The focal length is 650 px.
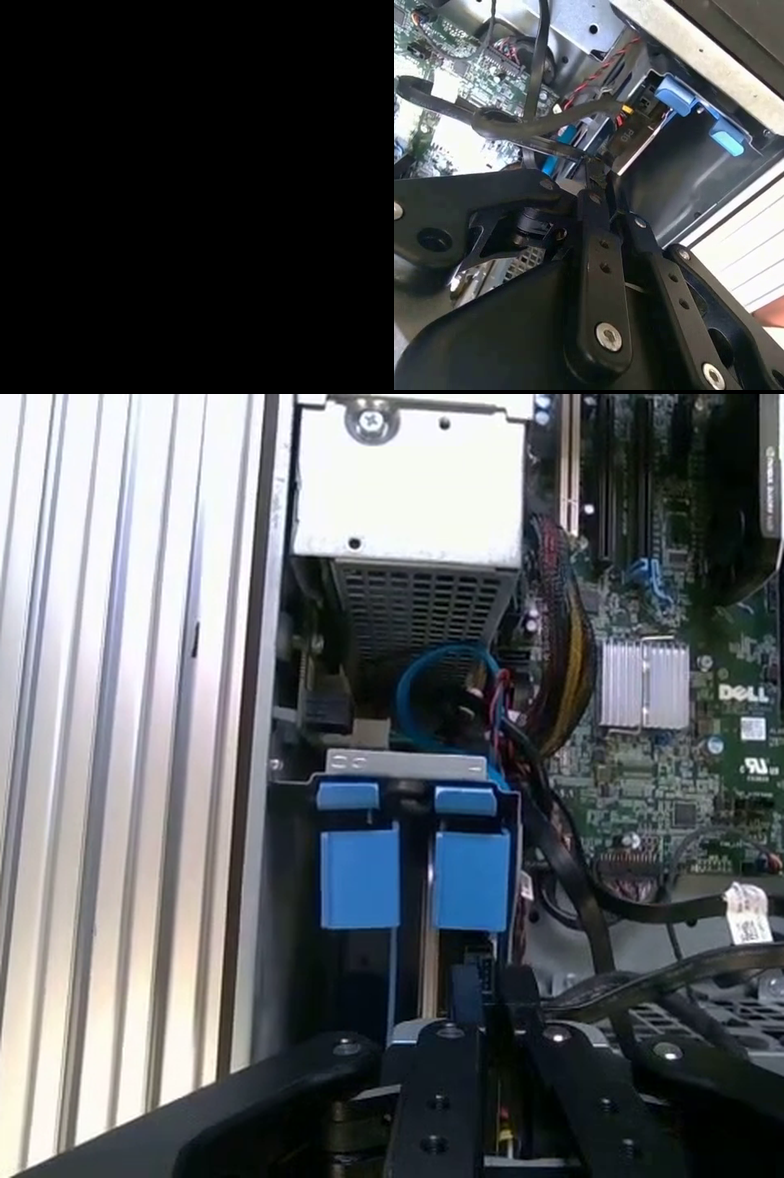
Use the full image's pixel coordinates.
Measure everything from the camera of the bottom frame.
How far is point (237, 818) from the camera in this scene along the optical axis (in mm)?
167

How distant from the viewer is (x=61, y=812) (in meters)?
0.338

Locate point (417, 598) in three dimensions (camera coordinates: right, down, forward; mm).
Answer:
(8, -57, 196)

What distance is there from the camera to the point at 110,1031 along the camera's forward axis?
0.328m

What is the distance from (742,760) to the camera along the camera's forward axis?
311 millimetres

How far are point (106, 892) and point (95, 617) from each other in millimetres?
144

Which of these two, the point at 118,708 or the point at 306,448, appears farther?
the point at 118,708

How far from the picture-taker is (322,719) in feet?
0.638

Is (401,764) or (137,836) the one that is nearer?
(401,764)

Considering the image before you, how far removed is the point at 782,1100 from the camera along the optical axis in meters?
0.086

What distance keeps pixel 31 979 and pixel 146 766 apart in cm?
11.9

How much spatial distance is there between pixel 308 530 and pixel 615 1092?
15.1 cm

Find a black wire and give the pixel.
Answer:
(681, 967)

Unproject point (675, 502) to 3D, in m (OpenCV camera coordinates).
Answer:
(0.146, -0.146, 0.323)

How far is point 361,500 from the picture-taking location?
0.175 metres

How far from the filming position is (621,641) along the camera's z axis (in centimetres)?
31.6

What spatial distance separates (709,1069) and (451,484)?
153 millimetres

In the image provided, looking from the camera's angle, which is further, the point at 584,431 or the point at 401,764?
the point at 584,431
